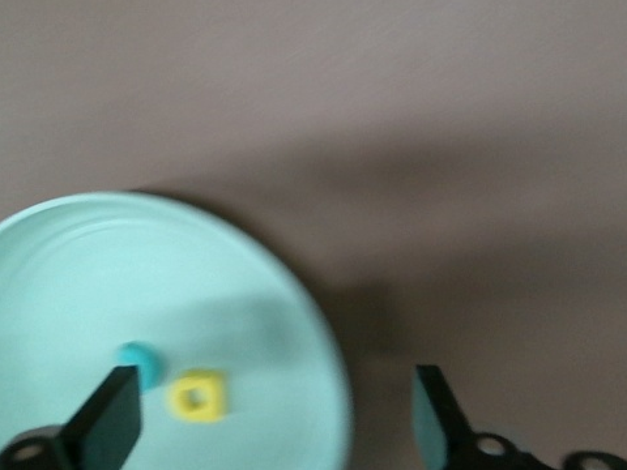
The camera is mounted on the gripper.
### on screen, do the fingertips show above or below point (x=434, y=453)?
In the frame, the fingertips are above point (x=434, y=453).

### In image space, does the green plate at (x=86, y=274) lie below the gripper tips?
No.

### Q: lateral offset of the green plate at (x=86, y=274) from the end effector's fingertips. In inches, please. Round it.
Looks like 4 inches left.

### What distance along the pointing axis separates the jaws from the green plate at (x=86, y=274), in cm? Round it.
7 centimetres ahead.

